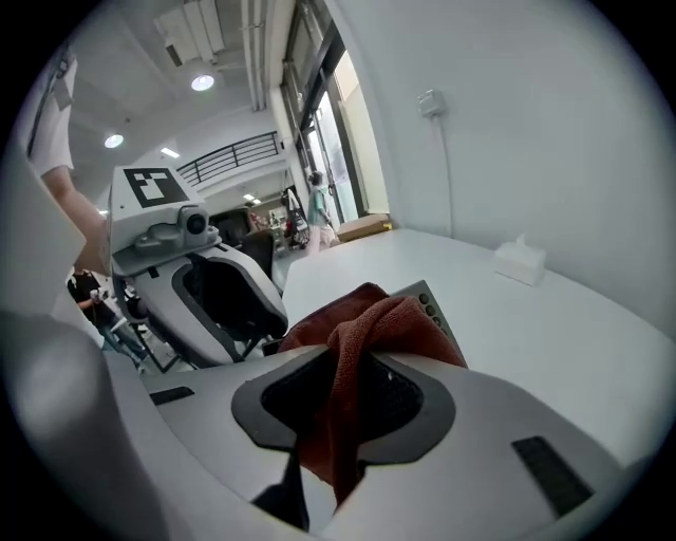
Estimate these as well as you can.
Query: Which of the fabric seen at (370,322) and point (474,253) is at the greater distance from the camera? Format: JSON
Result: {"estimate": "point (474,253)"}
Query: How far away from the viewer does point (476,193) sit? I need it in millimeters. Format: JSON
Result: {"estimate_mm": 400}
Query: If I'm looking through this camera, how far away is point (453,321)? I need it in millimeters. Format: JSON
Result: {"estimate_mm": 226}
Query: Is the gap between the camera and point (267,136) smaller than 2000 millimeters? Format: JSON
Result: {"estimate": false}
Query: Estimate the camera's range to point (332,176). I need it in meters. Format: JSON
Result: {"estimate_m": 2.206}
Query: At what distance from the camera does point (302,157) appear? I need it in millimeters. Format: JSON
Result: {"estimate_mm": 3375}
